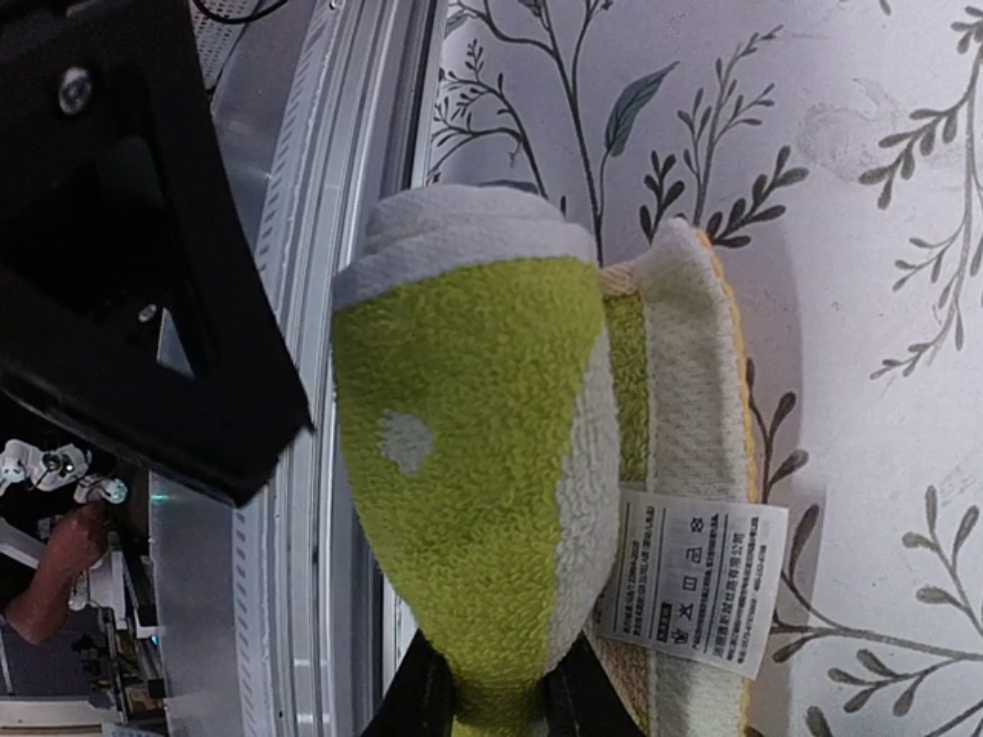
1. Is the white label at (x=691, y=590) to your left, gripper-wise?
no
